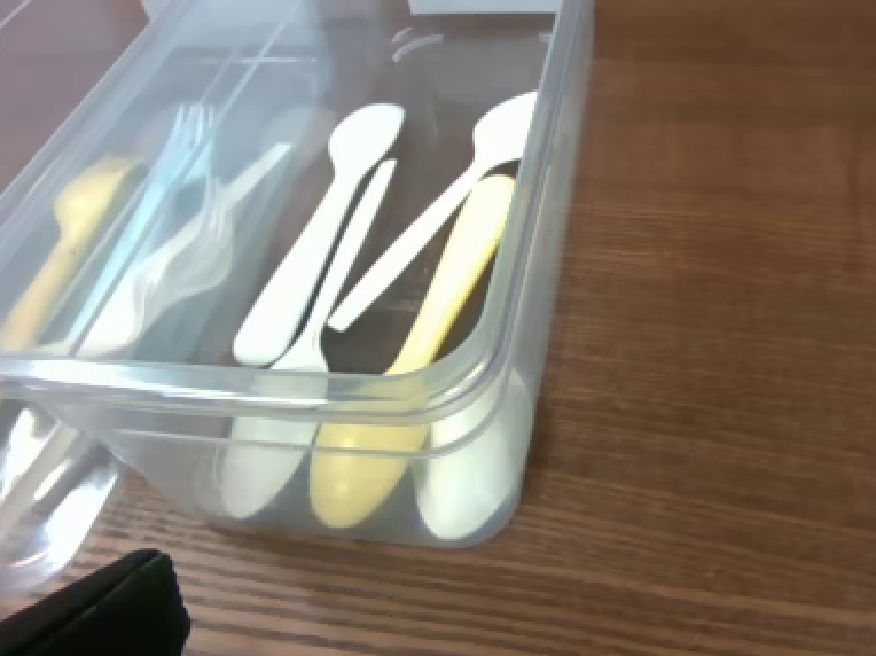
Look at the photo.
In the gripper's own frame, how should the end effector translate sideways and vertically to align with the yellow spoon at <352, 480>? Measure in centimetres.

4.8 centimetres to the left, then 4.4 centimetres down

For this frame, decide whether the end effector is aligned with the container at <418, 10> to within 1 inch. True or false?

false

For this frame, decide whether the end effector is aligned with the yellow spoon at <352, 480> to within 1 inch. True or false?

false

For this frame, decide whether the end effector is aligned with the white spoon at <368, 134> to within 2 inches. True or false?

false

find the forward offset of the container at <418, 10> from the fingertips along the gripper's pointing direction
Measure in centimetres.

37.2 centimetres

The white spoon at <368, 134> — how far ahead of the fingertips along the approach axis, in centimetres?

28.1 centimetres

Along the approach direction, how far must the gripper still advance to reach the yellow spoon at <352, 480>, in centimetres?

8.1 centimetres

